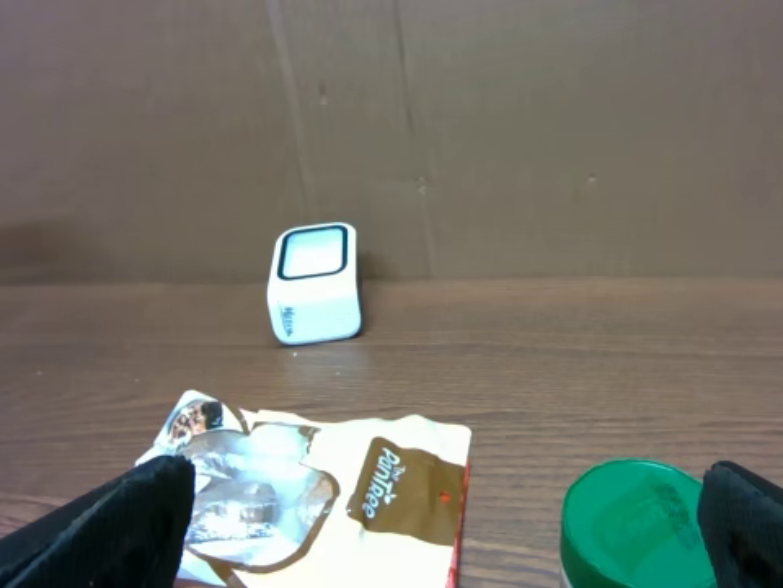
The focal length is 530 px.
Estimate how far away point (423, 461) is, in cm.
34.5
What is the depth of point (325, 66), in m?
0.575
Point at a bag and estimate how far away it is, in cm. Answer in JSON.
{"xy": [323, 481], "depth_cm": 32.7}
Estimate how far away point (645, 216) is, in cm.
57.1
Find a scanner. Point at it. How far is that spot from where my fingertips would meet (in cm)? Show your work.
Where the fingertips would meet: at (447, 486), depth ≈ 9.5 cm
Scanner: at (318, 285), depth ≈ 51.8 cm
Ahead = object depth − fingertip depth = 51.8 − 9.5 = 42.3 cm
Right of the fingertips ≈ -12.7 cm
Down from the fingertips ≈ -4.1 cm
Total distance = √(ahead² + right² + down²) = √(42.3² + (-12.7)² + (-4.1)²) = 44.4 cm
